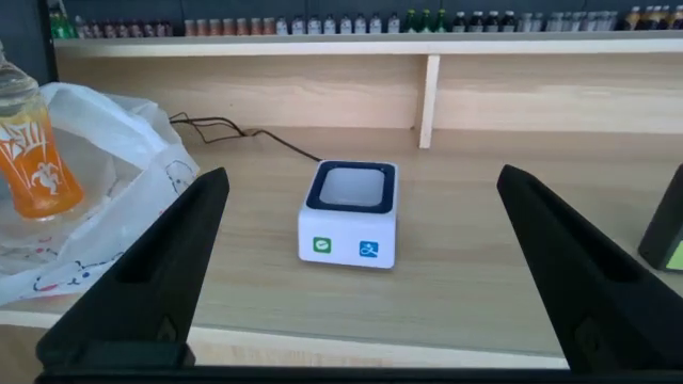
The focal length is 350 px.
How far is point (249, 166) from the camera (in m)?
0.560
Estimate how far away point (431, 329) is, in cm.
28.8
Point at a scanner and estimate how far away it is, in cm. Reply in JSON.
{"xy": [352, 213], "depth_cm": 33.1}
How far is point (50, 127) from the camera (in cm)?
40.9
